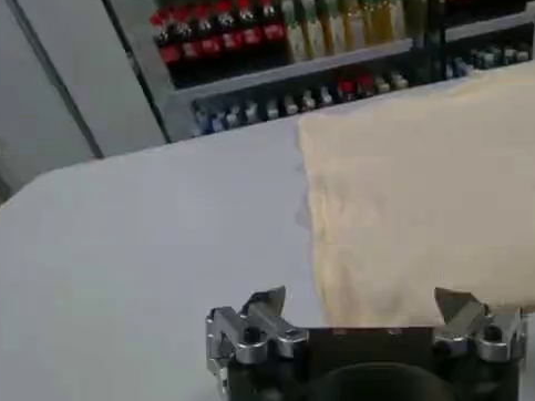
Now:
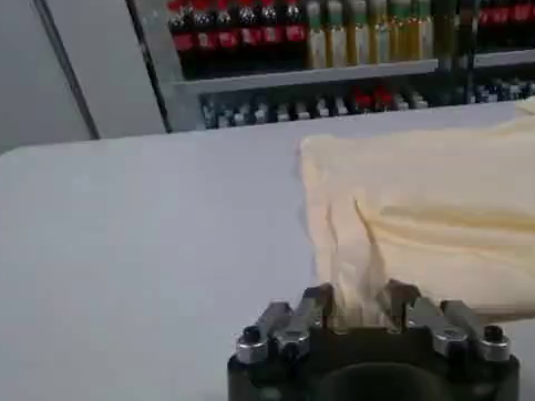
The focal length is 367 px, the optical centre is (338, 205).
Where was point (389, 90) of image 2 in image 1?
[370, 73]
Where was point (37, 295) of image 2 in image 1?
[97, 279]
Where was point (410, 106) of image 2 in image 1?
[391, 87]
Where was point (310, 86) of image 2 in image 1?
[295, 80]
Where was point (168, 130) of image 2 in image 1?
[167, 138]
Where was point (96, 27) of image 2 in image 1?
[85, 47]
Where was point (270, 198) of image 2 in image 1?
[262, 188]
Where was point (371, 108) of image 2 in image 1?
[354, 92]
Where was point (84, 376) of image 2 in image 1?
[145, 323]
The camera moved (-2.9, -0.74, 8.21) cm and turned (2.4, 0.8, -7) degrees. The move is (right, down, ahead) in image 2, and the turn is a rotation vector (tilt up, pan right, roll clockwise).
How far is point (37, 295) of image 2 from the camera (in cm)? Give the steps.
Same point in image 1: (97, 279)
Lens distortion: small
With the camera's turn undone = (97, 279) rotated by (-2.4, -0.8, 7) degrees = (79, 265)
Parallax in x = 79 - 37 = 42 px
Pixels from centre = 79 - 338 = -259 px
Depth = (focal length · move right - pixels from centre · move ahead) / parallax = (367 · (-2.9) - (-259) · 8.21) / 42 = (-1064.3 - (-2126.39)) / 42 = 1062.09 / 42 = 25.3 cm
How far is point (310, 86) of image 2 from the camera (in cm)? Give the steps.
Same point in image 1: (295, 80)
Lens distortion: small
With the camera's turn undone = (295, 80) rotated by (-2.4, -0.8, 7) degrees = (305, 92)
Parallax in y = 92 - 86 = 6 px, too small to triangulate
Depth by eye ≈ 143.9 cm
